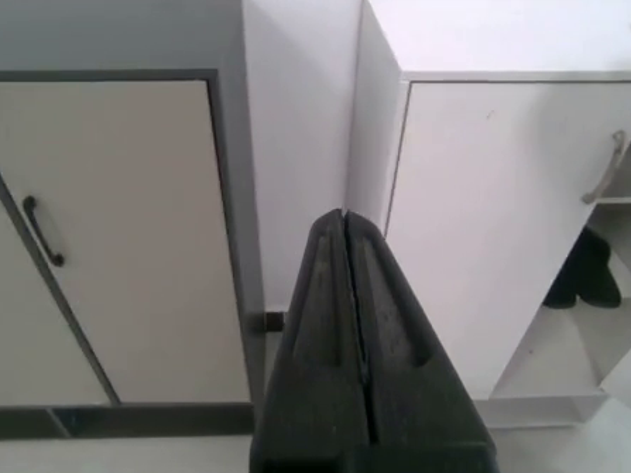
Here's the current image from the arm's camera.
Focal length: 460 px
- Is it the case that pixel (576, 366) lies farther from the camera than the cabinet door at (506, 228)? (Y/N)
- Y
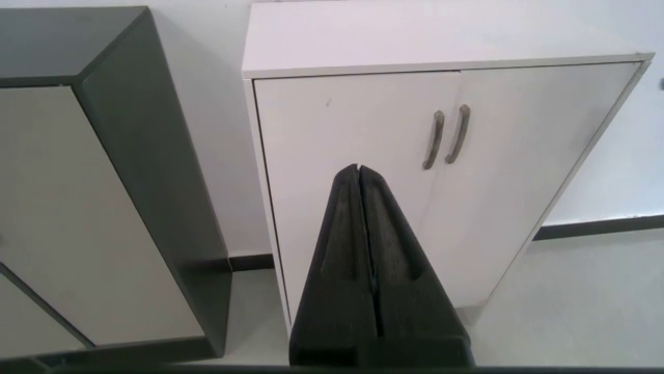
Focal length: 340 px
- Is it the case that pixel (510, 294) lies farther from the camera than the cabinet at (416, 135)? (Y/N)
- Y
